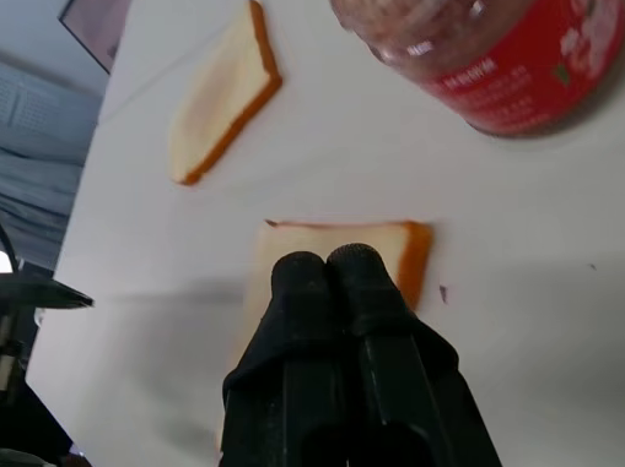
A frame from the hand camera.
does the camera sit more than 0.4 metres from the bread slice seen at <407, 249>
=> No.
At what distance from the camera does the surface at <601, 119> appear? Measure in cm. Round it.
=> 16 centimetres.
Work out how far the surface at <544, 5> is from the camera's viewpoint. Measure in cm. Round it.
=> 13 centimetres.
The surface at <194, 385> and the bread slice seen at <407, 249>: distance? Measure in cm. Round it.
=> 17 centimetres.
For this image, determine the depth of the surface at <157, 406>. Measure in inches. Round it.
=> 13 inches.
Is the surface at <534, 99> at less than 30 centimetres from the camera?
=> Yes.
